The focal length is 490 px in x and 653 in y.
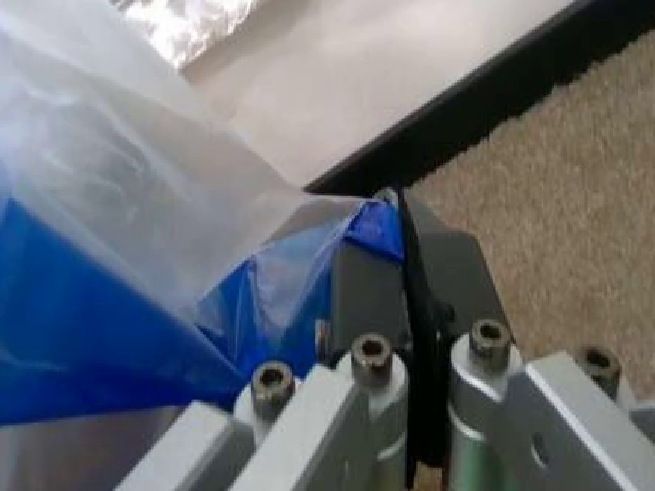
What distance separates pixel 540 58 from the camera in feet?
1.30

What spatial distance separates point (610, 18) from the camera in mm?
376

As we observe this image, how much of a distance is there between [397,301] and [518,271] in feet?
0.87

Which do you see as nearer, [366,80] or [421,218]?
[421,218]

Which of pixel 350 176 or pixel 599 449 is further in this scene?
pixel 350 176

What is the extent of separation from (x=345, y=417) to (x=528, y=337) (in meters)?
0.27

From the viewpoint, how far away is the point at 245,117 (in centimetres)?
44.3

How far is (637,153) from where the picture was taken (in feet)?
1.07

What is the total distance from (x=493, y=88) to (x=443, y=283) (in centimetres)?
34.6

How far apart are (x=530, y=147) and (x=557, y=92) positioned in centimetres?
4.7

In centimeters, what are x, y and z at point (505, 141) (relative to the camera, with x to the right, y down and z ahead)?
(15.3, -6.7, 41.2)

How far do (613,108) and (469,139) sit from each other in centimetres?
11.5

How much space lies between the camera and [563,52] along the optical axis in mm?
392

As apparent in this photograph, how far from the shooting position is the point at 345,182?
469 millimetres

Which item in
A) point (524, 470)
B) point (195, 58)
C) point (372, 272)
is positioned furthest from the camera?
point (195, 58)

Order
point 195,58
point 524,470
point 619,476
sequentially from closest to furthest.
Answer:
point 619,476 < point 524,470 < point 195,58

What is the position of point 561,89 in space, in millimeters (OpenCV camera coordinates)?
(197, -98, 400)

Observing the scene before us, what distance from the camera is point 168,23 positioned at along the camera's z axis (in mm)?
372

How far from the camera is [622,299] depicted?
28.2 cm

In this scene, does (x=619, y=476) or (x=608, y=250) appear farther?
(x=608, y=250)

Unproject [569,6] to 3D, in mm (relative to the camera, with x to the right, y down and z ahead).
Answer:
(194, -143, 379)

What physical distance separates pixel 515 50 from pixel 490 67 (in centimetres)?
2.1

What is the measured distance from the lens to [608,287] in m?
0.29
